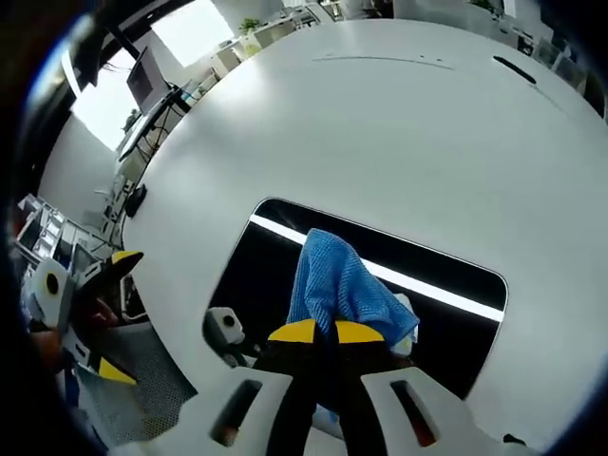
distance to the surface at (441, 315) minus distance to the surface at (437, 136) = -60 mm
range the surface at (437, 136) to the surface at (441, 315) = 175 mm
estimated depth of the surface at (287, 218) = 178 mm
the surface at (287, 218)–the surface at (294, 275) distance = 51 mm
